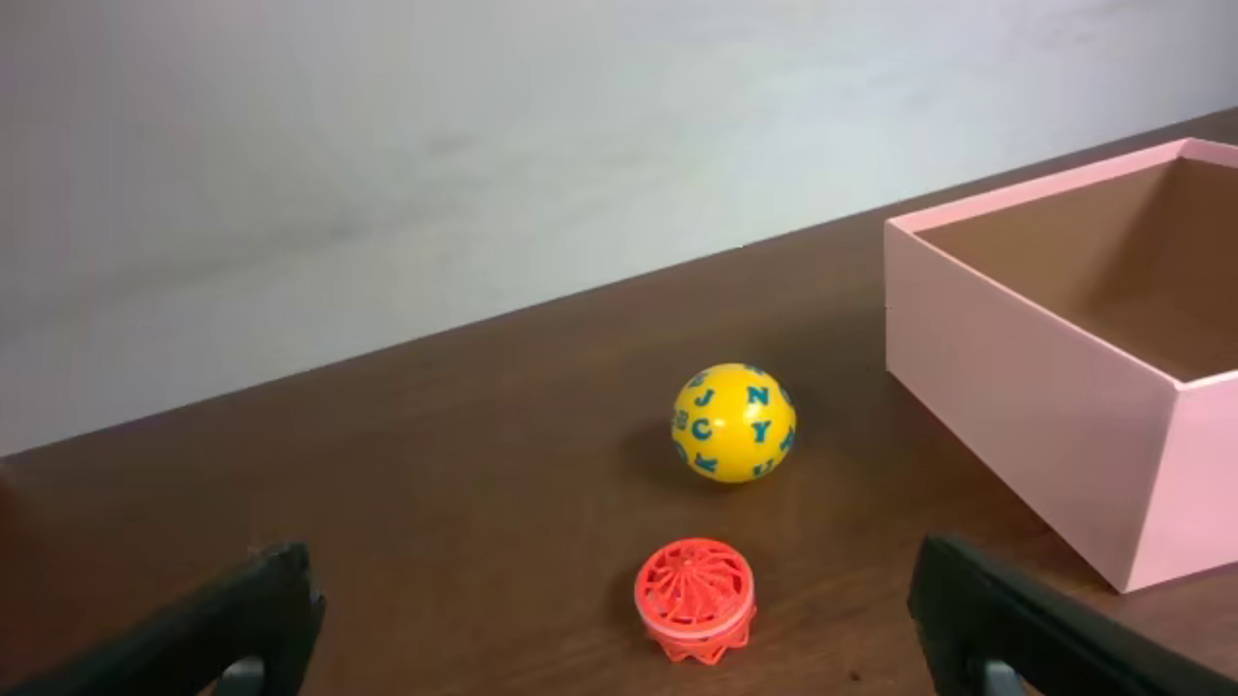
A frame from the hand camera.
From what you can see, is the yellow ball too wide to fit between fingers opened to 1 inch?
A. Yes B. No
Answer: A
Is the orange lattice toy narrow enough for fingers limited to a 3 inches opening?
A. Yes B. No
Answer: A
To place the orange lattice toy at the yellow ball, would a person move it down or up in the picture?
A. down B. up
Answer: B
